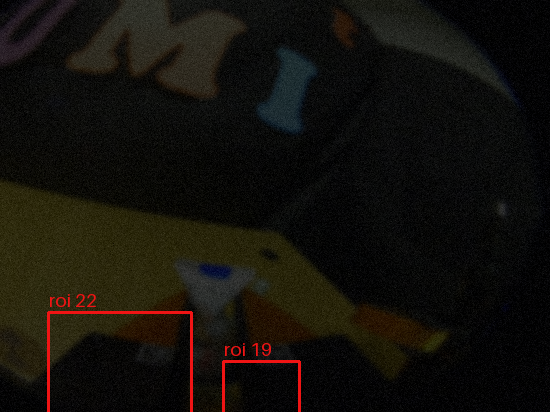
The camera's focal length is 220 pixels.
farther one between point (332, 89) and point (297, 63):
point (332, 89)
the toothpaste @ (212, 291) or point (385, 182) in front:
the toothpaste @ (212, 291)
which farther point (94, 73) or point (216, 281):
point (94, 73)
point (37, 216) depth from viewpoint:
21.1 cm
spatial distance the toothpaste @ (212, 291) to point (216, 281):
0.7 cm
